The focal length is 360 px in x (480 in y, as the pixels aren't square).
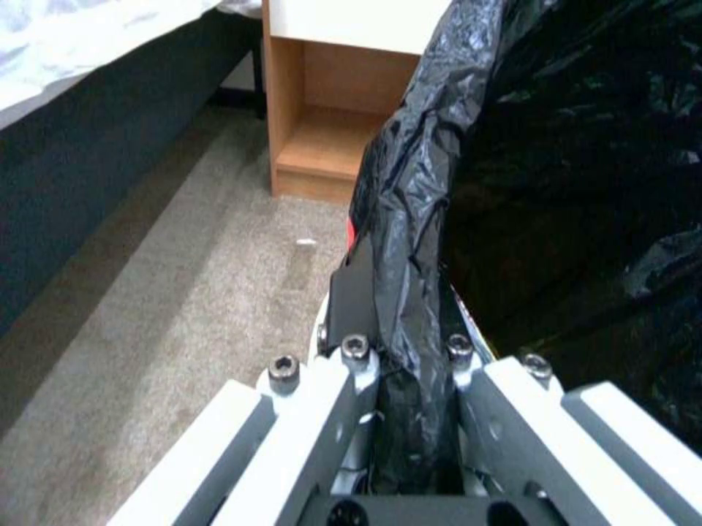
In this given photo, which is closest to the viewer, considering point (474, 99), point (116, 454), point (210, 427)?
point (210, 427)

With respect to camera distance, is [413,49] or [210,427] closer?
[210,427]

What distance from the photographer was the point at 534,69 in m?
0.167

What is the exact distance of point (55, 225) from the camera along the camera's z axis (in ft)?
1.249

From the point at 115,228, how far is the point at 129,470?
444 mm

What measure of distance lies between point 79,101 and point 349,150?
0.595 metres

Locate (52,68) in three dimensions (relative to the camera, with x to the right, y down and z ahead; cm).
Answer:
(-27.1, -13.2, 32.3)

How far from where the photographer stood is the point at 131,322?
23.73 inches

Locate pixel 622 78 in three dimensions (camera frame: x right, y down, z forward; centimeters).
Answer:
(13.6, -6.8, 17.5)

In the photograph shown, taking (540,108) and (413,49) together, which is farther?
(413,49)

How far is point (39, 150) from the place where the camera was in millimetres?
350

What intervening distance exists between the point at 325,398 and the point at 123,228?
0.828 m

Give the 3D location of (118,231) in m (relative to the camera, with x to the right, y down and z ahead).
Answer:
(-0.489, -0.048, 0.748)

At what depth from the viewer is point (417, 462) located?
0.287ft

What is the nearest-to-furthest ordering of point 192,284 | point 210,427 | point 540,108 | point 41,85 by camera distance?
point 210,427 → point 540,108 → point 41,85 → point 192,284

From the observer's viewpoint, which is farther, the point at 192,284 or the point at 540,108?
the point at 192,284

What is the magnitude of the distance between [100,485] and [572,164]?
0.561 meters

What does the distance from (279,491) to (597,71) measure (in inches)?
7.92

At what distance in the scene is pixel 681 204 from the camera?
192 millimetres

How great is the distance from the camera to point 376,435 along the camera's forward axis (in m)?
0.094

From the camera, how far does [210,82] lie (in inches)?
27.83

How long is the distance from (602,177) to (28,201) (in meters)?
0.480

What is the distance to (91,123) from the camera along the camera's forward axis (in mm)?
413
